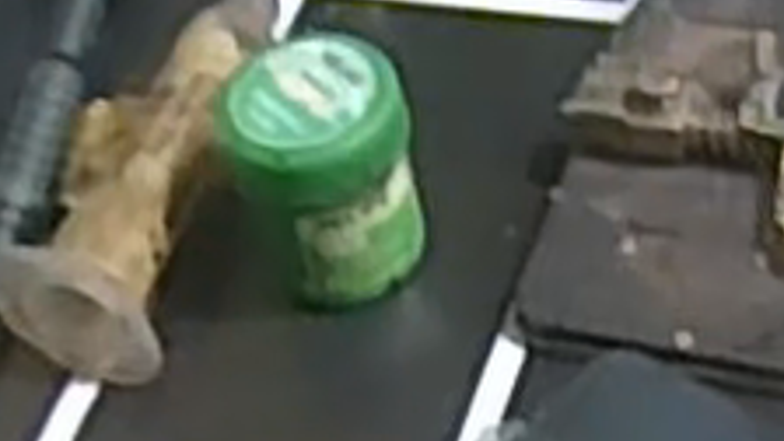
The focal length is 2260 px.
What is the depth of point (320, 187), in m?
0.378
